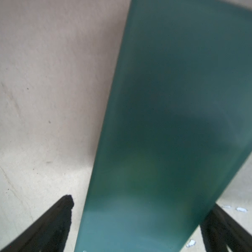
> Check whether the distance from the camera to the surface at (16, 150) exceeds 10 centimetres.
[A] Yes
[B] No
[A] Yes
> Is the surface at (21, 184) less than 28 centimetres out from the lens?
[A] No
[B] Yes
[B] Yes
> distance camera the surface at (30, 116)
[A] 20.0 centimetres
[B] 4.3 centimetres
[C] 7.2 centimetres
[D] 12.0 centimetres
[D] 12.0 centimetres
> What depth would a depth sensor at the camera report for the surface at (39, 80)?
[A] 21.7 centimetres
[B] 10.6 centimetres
[B] 10.6 centimetres
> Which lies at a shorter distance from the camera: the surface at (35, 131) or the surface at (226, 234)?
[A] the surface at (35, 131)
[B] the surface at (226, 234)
[B] the surface at (226, 234)
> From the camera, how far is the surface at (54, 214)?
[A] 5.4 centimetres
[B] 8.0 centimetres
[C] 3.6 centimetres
[B] 8.0 centimetres
